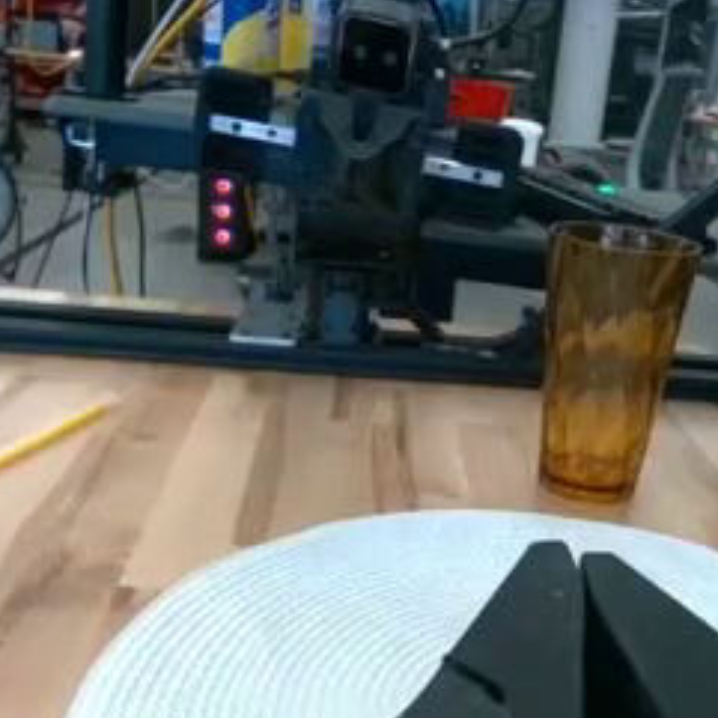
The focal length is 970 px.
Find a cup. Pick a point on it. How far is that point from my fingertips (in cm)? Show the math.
Where the fingertips would meet: pixel (589, 591), depth ≈ 11.0 cm
Cup: pixel (621, 275), depth ≈ 49.8 cm
Ahead = object depth - fingertip depth = 49.8 - 11.0 = 38.8 cm
Right of the fingertips ≈ 5.3 cm
Down from the fingertips ≈ -9.5 cm
Straight-line distance = sqrt(ahead^2 + right^2 + down^2) = sqrt(38.8^2 + 5.3^2 + (-9.5)^2) = 40.3 cm
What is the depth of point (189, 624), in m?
0.366
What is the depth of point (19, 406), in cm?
51.7
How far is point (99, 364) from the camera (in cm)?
57.8
